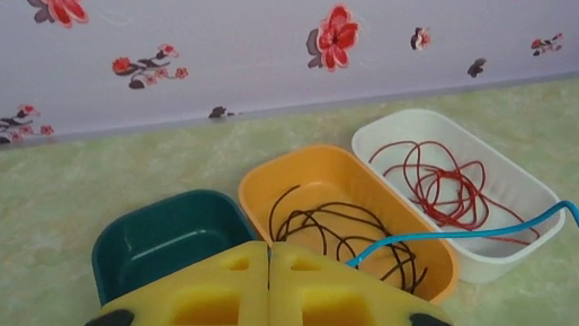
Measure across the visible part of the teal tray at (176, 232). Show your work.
Physical span ≈ 16.2 cm
Edge pixels: (93, 269), (237, 206)
Span in the image = sqrt((237 - 93)^2 + (269 - 206)^2) = 157 px
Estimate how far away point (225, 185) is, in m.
0.623
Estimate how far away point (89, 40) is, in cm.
65.3
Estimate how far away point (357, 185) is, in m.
0.572
